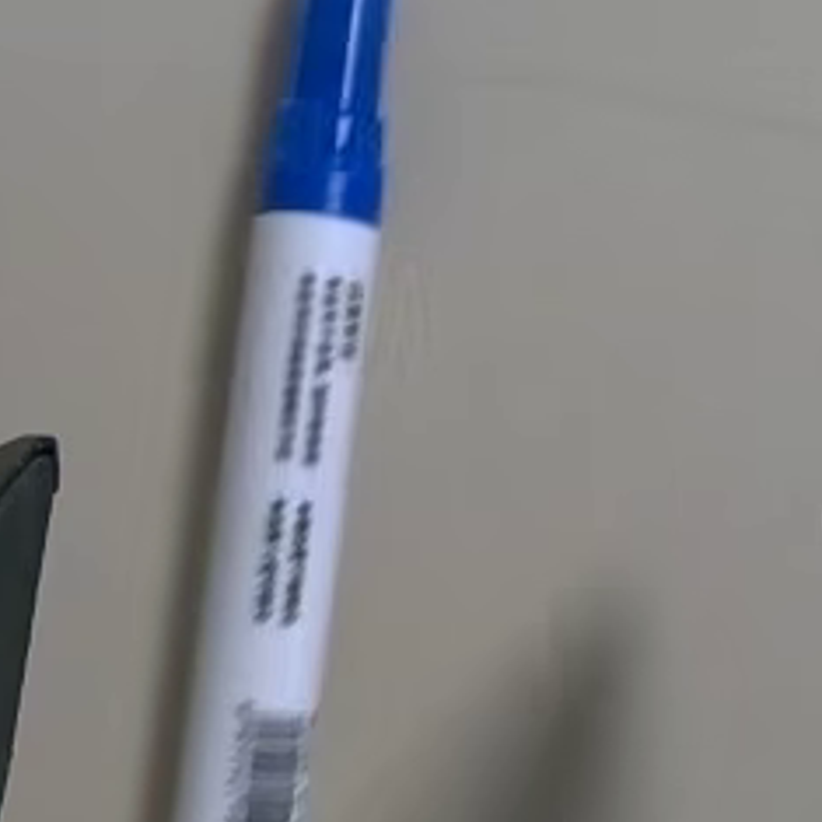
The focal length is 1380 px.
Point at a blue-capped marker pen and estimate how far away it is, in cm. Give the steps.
Pixel: (281, 582)
Endpoints: (219, 491), (343, 507)
Size in the image = √((343 - 219)² + (507 - 491)²) = 125 px
Physical size ≈ 1.3 cm
Depth = focal length × physical size / size in the image = 1380 × 1.3 / 125 = 14.4 cm
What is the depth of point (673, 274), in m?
0.154
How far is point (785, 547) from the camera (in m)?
0.152
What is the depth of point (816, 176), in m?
0.153
